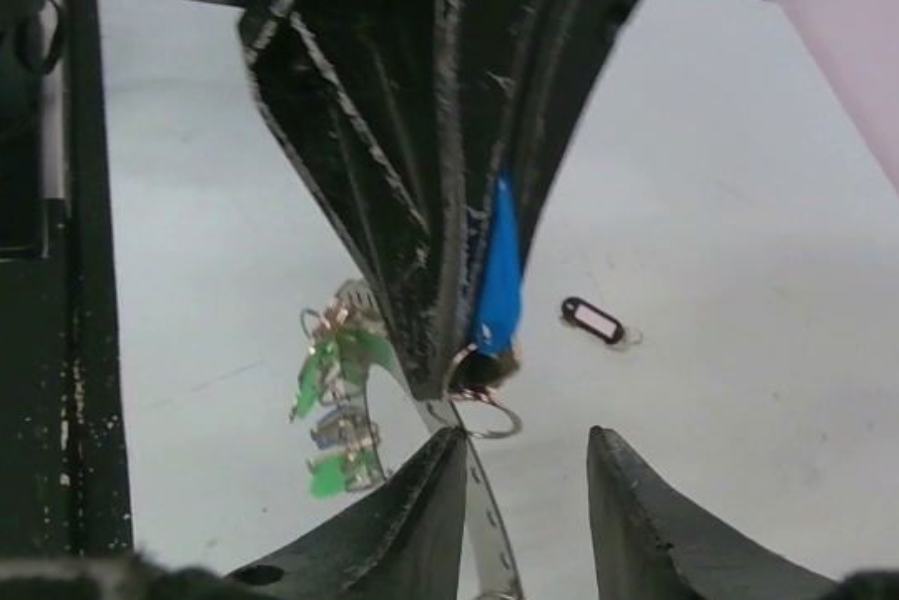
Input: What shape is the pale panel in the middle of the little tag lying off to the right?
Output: A narrow rectangle
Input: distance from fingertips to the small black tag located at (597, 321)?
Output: Approx. 36.3 centimeters
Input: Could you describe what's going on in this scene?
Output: Two dark gripper jaws reach in from the bottom over a pale, lightly marked surface, while another large black tapered piece comes down from the top. Near its tip are a blue tag and metal rings, next to a light-coloured strap and a cluster of metal pieces with green bits. A small black-framed tag lies by itself to the right, and a dark edge runs down the left side.
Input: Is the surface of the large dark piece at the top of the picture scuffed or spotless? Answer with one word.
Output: Scuffed
